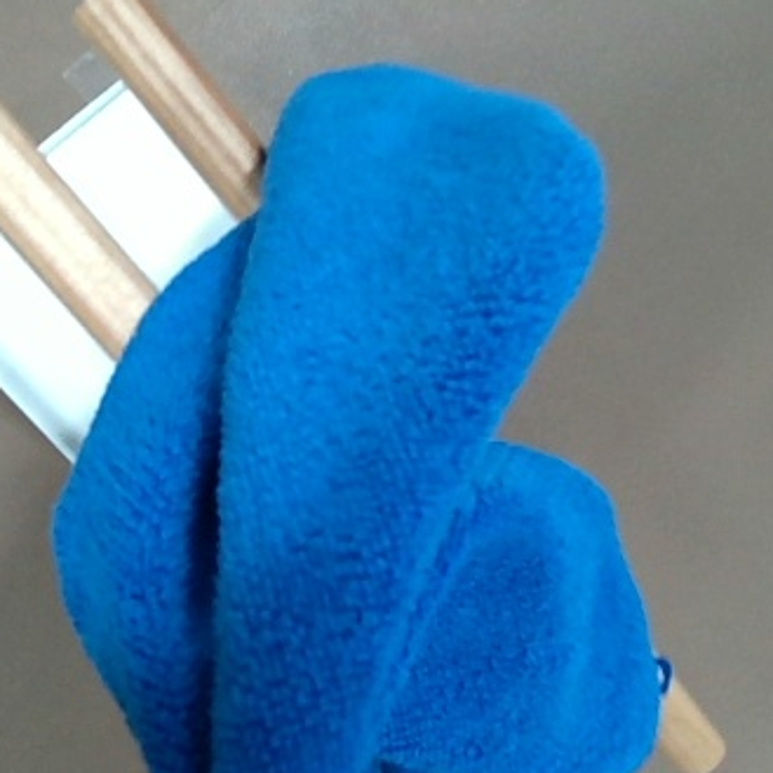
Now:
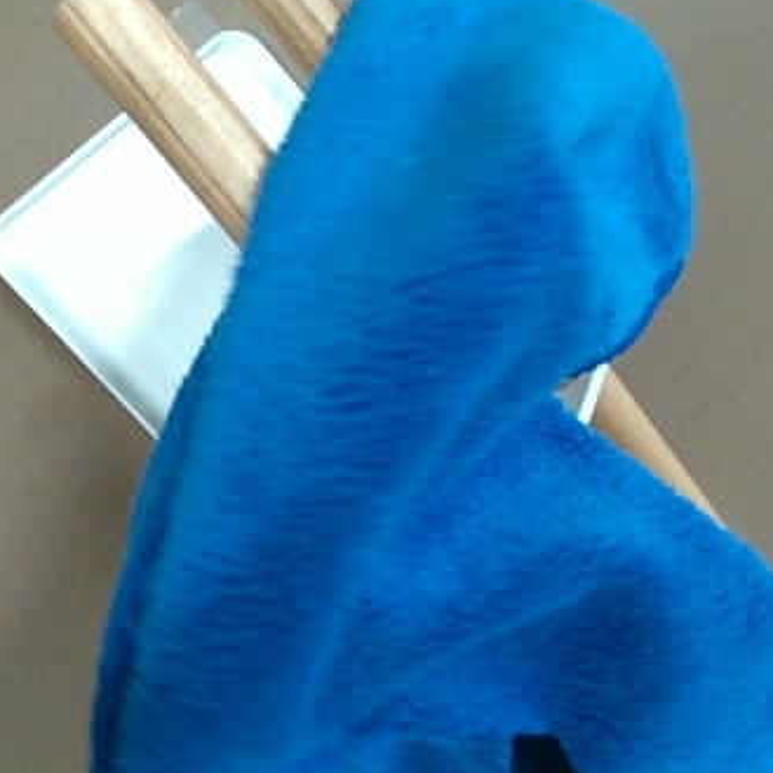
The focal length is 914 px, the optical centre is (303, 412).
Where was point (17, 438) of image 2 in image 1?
out of view
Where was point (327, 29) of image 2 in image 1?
[191, 101]
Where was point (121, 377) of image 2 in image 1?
[38, 400]
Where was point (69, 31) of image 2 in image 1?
out of view
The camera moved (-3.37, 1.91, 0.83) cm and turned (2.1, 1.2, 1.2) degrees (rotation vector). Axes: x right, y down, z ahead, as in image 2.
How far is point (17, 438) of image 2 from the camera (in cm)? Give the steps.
In image 1: out of view, so can't triangulate
Estimated depth: about 26.8 cm
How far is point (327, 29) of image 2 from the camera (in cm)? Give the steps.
In image 1: (191, 101)
Lens distortion: small
Without the rotation = (191, 101) rotated by (-2.1, -1.2, -1.2) degrees = (167, 140)
Shift in x = 167 - 327 = -160 px
Pixels from centre = 167 - 303 = -136 px
Depth = (focal length * move right - pixels from centre * move ahead) / shift = (914 * (-3.37) - (-136) * 0.83) / (-160) = (-3080.18 - (-112.88)) / (-160) = -2967.3 / (-160) = 18.5 cm
